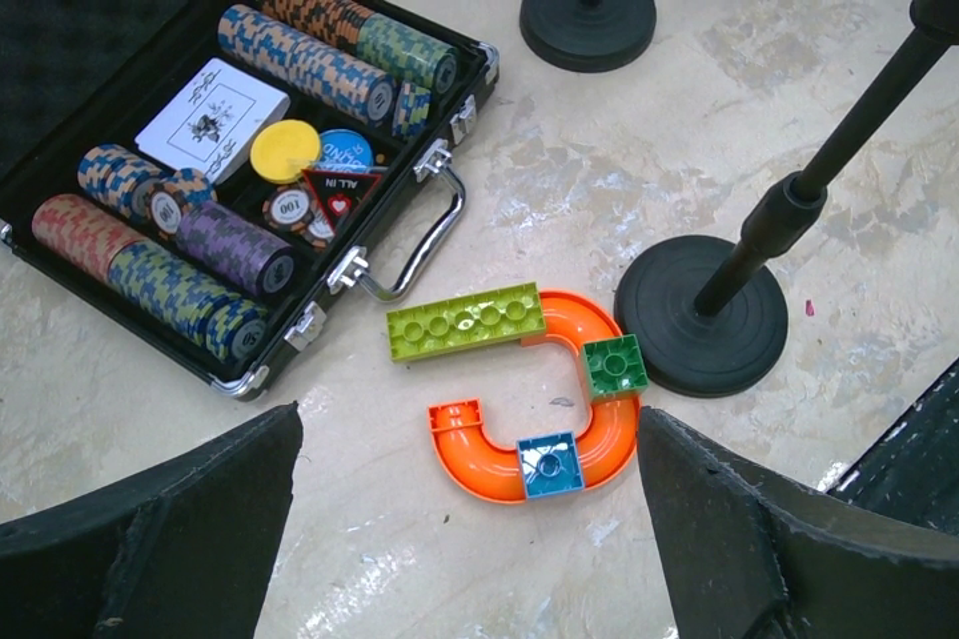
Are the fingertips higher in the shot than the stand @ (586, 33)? no
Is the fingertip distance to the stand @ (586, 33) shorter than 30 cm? no
